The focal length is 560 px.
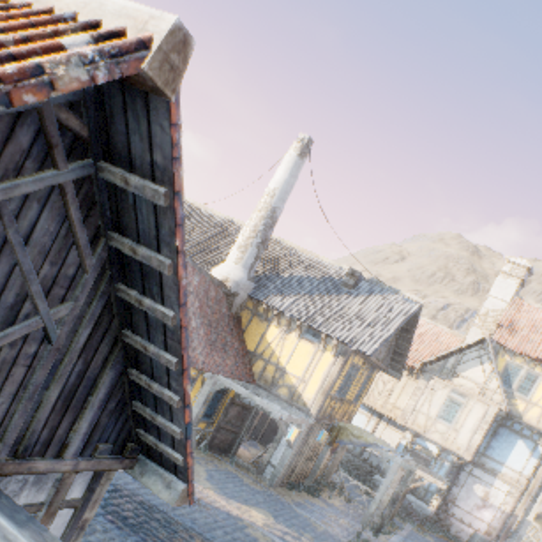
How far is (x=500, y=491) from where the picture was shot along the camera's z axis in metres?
27.1

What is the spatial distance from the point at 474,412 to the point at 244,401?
13.2m

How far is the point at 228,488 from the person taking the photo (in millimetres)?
16925

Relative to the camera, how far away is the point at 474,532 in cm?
2604

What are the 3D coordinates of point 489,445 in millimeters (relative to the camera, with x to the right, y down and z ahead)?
(11214, 9022, 27916)

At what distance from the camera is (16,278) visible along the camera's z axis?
143 inches

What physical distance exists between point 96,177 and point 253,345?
59.7 ft

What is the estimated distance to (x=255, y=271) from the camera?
2217 centimetres

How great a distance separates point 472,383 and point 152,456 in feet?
85.1

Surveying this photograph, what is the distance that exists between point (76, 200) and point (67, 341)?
3.59ft

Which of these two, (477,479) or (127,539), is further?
(477,479)

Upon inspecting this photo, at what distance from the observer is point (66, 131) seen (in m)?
3.61

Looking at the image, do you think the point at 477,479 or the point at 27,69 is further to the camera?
the point at 477,479

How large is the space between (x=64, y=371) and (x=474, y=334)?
29.9 meters

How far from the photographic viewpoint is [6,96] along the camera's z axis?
2.48 metres

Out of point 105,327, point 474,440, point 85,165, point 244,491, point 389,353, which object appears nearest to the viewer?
point 85,165

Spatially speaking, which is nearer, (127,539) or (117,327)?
(117,327)

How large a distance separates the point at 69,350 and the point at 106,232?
94 centimetres

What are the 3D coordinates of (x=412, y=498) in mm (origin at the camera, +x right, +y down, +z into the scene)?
(7243, 11690, 27376)

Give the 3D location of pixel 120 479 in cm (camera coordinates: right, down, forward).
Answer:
(-373, 519, 1327)

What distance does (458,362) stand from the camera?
29077mm

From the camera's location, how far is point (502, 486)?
27112 mm

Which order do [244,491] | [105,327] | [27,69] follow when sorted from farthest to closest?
[244,491] → [105,327] → [27,69]
